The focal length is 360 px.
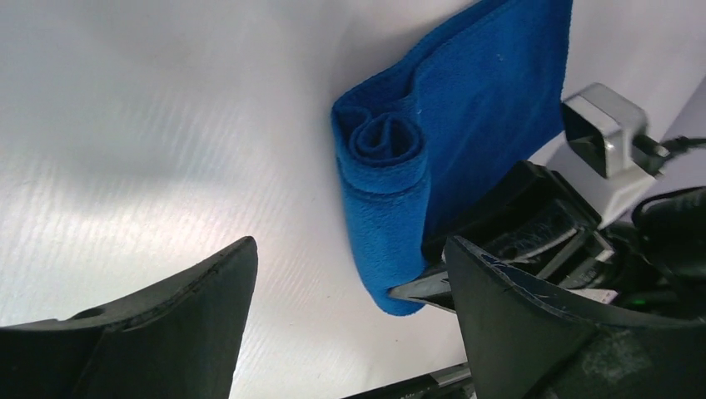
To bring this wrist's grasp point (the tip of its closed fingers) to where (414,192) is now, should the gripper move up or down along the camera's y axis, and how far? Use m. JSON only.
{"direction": "up", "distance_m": 0.022}

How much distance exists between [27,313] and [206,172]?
0.281 feet

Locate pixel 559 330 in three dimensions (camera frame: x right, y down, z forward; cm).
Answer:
(3.9, 2.4, 6.7)

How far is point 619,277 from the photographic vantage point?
0.831 ft

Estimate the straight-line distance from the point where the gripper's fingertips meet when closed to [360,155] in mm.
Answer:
47

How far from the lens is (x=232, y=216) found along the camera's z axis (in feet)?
0.579

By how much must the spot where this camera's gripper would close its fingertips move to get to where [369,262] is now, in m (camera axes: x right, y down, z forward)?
(0.011, 0.021, 0.076)

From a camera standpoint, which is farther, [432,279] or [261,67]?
[432,279]

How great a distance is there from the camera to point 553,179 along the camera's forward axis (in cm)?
22.5

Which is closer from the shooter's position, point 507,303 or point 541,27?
point 507,303

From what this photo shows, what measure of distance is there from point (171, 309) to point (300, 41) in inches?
4.80

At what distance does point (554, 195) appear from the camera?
0.719 ft

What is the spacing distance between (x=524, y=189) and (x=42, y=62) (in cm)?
23.8

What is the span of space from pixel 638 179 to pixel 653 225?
5.6 cm

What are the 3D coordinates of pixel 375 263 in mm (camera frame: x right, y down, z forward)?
(13, 40, 225)

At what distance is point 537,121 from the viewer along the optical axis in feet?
0.982

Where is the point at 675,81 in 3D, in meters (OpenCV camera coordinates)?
(0.502, -0.188, 0.555)

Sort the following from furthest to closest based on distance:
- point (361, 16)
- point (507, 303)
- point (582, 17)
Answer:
point (582, 17)
point (361, 16)
point (507, 303)

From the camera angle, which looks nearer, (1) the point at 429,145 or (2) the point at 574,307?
(2) the point at 574,307

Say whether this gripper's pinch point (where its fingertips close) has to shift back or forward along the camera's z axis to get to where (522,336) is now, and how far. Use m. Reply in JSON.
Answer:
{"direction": "back", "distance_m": 0.067}

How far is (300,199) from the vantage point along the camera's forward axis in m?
0.199

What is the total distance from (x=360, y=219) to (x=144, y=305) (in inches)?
5.14

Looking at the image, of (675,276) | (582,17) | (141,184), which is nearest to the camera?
(141,184)

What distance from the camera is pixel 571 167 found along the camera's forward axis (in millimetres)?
222

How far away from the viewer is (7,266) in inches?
4.98

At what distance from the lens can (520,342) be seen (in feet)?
0.271
